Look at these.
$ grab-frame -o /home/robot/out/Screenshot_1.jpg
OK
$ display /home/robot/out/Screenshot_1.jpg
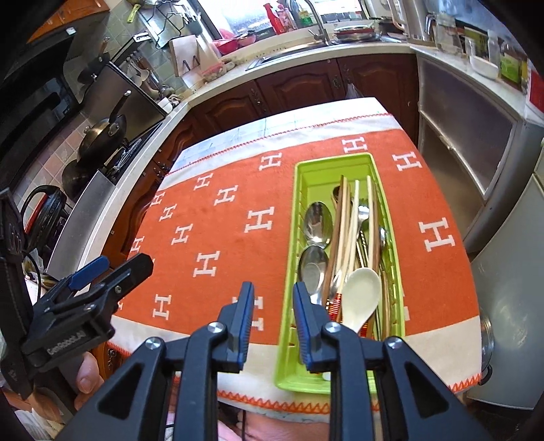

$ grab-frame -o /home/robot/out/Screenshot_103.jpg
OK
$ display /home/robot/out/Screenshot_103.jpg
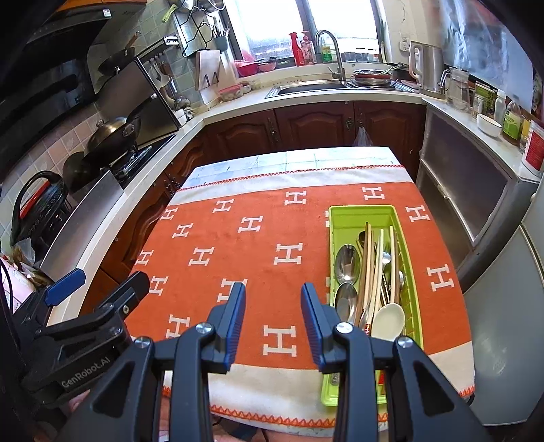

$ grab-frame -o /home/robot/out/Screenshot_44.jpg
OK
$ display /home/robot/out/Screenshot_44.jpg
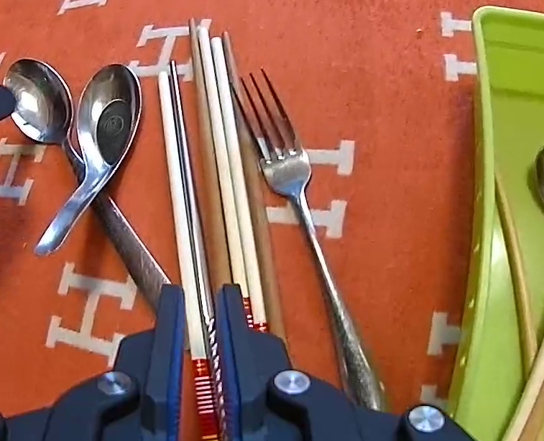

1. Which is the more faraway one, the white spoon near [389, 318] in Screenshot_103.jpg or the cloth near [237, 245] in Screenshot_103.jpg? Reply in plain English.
Comparing how far the white spoon near [389, 318] in Screenshot_103.jpg and the cloth near [237, 245] in Screenshot_103.jpg are from the camera, the farther is the cloth.
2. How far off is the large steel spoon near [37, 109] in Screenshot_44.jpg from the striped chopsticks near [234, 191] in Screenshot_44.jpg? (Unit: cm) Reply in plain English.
A string stretched from the striped chopsticks near [234, 191] in Screenshot_44.jpg to the large steel spoon near [37, 109] in Screenshot_44.jpg would measure 13.4cm.
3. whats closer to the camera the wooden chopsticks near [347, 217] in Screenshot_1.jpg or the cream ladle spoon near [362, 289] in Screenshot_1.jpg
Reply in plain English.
When the wooden chopsticks near [347, 217] in Screenshot_1.jpg and the cream ladle spoon near [362, 289] in Screenshot_1.jpg are compared by distance to the camera, the closer is the cream ladle spoon.
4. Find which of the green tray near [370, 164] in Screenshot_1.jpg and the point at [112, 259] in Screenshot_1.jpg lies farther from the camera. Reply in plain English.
When the green tray near [370, 164] in Screenshot_1.jpg and the point at [112, 259] in Screenshot_1.jpg are compared by camera distance, the farther is the point at [112, 259] in Screenshot_1.jpg.
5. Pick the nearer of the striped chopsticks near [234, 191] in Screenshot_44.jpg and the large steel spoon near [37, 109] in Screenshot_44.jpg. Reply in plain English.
Checking the striped chopsticks near [234, 191] in Screenshot_44.jpg against the large steel spoon near [37, 109] in Screenshot_44.jpg, the one with less depth is the striped chopsticks.
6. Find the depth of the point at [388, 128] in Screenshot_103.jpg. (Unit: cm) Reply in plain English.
The z-distance from the camera to the point at [388, 128] in Screenshot_103.jpg is 78.9cm.
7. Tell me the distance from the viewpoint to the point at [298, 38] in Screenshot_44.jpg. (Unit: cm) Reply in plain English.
The depth of the point at [298, 38] in Screenshot_44.jpg is 21.4cm.
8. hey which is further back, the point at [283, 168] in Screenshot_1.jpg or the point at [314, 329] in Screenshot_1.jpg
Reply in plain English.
Depth comparison of the point at [283, 168] in Screenshot_1.jpg and the point at [314, 329] in Screenshot_1.jpg: the farther is the point at [283, 168] in Screenshot_1.jpg.
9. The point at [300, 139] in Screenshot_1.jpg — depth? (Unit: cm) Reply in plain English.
The z-distance from the camera to the point at [300, 139] in Screenshot_1.jpg is 41.8cm.
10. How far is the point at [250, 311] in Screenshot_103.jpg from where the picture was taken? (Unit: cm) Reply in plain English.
The point at [250, 311] in Screenshot_103.jpg is at a depth of 29.8cm.
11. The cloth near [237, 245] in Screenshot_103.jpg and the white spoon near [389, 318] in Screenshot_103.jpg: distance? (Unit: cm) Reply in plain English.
Straight-line distance, the cloth near [237, 245] in Screenshot_103.jpg to the white spoon near [389, 318] in Screenshot_103.jpg: 29.0cm.
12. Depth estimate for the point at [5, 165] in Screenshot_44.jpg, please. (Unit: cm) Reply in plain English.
The scene depth at the point at [5, 165] in Screenshot_44.jpg is 23.7cm.
